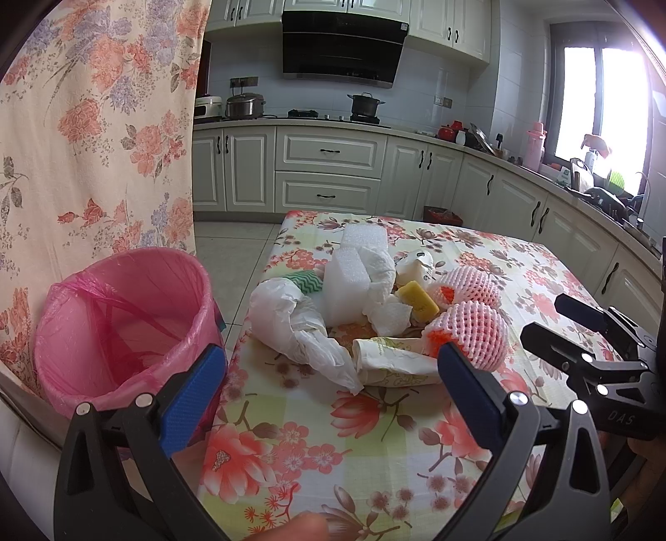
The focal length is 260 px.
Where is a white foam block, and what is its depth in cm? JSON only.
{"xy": [345, 275], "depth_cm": 25.4}
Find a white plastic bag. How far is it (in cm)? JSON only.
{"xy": [285, 320], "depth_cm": 22.2}
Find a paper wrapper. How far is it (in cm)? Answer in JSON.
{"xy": [385, 361], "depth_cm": 21.7}
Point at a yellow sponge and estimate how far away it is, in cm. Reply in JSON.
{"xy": [424, 308], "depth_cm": 27.4}
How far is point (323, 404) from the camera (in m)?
0.224
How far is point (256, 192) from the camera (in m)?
1.729
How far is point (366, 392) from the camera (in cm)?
23.8
